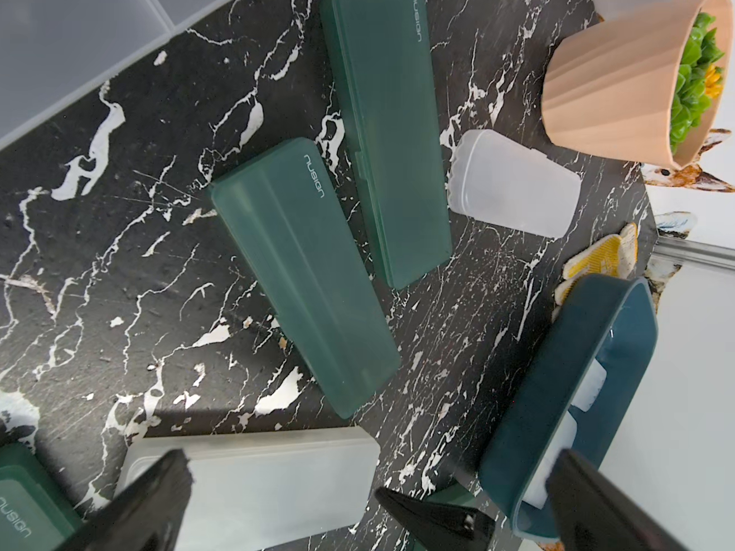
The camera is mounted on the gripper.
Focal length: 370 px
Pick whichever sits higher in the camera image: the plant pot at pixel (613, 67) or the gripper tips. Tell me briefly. The plant pot at pixel (613, 67) is higher in the camera image.
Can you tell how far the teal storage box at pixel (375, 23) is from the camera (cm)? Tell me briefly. 23.1 centimeters from the camera.
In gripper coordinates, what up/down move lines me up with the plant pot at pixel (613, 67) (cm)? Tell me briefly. The gripper should go 8.0 centimeters up.
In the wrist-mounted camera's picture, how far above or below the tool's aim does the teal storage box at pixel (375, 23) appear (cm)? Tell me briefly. 10.5 centimeters up.
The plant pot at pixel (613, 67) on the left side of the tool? nope
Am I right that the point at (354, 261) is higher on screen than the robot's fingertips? Yep.
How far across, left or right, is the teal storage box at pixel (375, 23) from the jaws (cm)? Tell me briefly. Should be 0.2 centimeters to the right.
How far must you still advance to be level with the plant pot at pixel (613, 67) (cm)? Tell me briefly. Still 29.8 centimeters.
